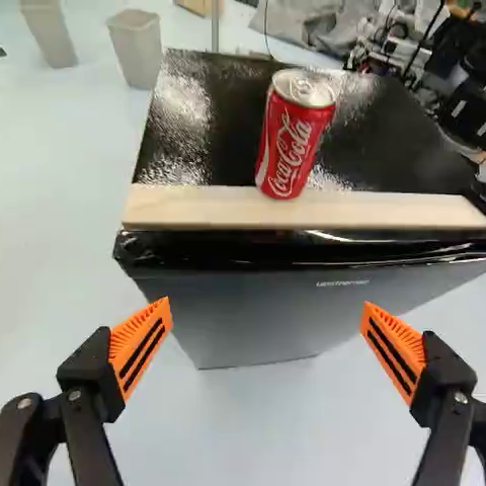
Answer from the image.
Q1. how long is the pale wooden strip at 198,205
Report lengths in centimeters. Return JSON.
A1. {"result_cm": 42.5}

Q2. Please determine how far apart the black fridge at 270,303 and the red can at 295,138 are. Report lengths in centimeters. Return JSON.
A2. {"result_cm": 21.7}

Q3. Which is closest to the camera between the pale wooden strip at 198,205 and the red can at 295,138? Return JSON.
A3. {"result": "red can"}

